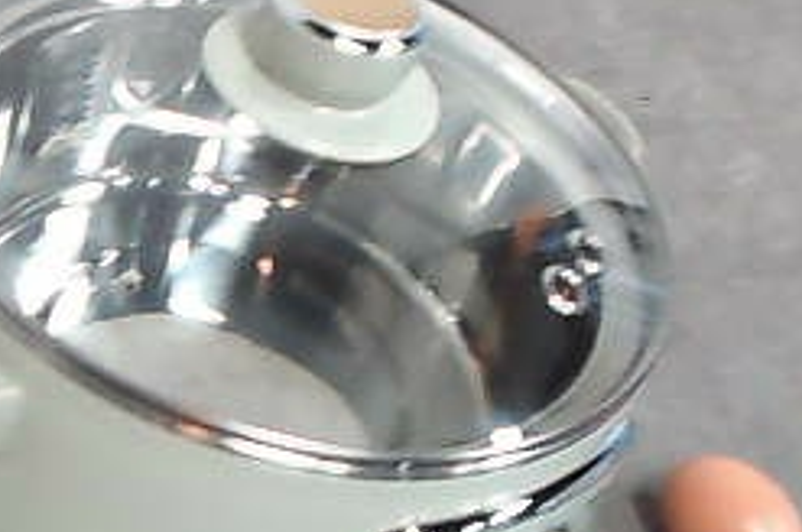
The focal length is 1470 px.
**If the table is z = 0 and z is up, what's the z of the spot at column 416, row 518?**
4.7 in

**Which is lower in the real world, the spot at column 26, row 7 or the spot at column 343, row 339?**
the spot at column 343, row 339

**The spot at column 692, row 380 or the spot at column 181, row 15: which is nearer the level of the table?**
the spot at column 692, row 380

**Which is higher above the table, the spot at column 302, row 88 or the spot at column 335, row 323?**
the spot at column 302, row 88

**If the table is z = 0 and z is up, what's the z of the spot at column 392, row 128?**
6.6 in

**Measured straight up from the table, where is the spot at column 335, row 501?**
4.9 in

